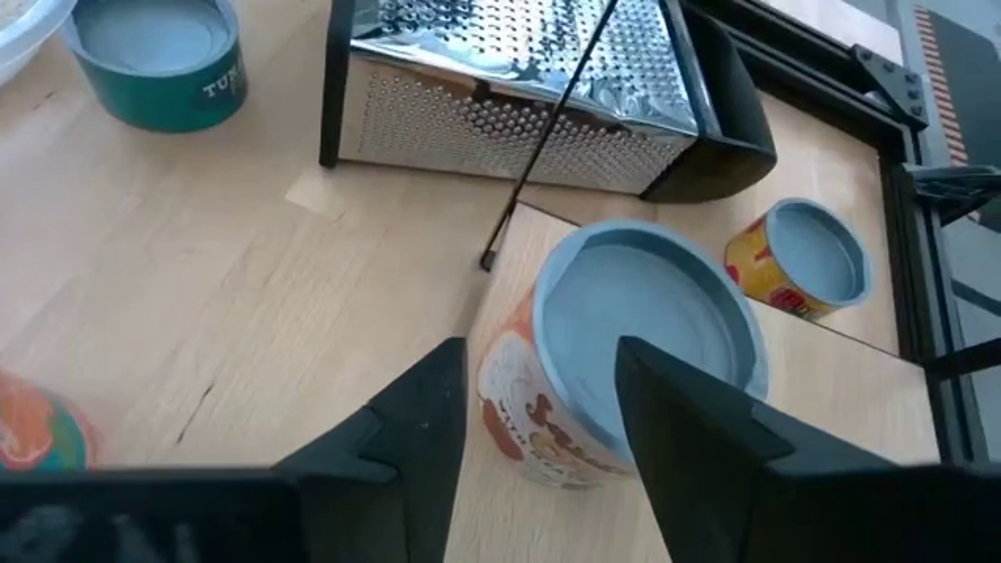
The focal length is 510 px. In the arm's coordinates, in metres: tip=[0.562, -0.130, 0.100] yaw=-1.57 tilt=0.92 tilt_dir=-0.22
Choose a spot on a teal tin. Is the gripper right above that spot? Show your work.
Teal tin: at (154, 47)
Spot straight below the gripper: (530, 382)
Gap right in the picture ≈ -0.141 m
Gap up in the picture ≈ 0.149 m
Picture right, in the arm's axes = (cos(yaw), sin(yaw)) = (cos(-1.57), sin(-1.57)) = (0.001, -1.000)
Picture up, in the arm's axes = (-sin(yaw), cos(yaw)) = (1.000, 0.001)
Move = gap right × picture right + gap up × picture up = -0.141 × (0.001, -1.000) + 0.149 × (1.000, 0.001) = (0.149, 0.141) m
Goal = tip + move = (0.562, -0.130) + (0.149, 0.141) = (0.711, 0.011) m
Distance to move = √(0.149² + 0.141²) = 0.205 m
Lined up (within 0.02 m)? 0.205 ≥ 0.02, so no
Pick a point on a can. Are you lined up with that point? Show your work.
Can: at (798, 260)
Spot straight below the gripper: (530, 382)
Gap right in the picture ≈ 0.169 m
Gap up in the picture ≈ 0.100 m
Picture right, in the arm's axes = (cos(yaw), sin(yaw)) = (cos(-1.57), sin(-1.57)) = (0.001, -1.000)
Picture up, in the arm's axes = (-sin(yaw), cos(yaw)) = (1.000, 0.001)
Move = gap right × picture right + gap up × picture up = 0.169 × (0.001, -1.000) + 0.100 × (1.000, 0.001) = (0.100, -0.169) m
Goal = tip + move = (0.562, -0.130) + (0.100, -0.169) = (0.662, -0.299) m
Distance to move = √(0.100² + (-0.169)²) = 0.196 m
Lined up (within 0.02 m)? 0.196 ≥ 0.02, so no
